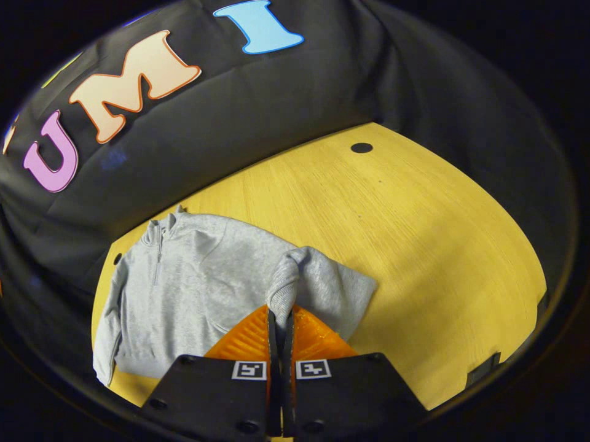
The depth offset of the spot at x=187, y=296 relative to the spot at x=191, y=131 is -13.3 cm.
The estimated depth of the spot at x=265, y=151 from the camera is 53.8 cm.
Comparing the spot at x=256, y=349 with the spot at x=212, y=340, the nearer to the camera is the spot at x=256, y=349.
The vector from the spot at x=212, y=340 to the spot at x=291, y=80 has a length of 66.3 cm.
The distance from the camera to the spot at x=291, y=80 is 39.7 cm.
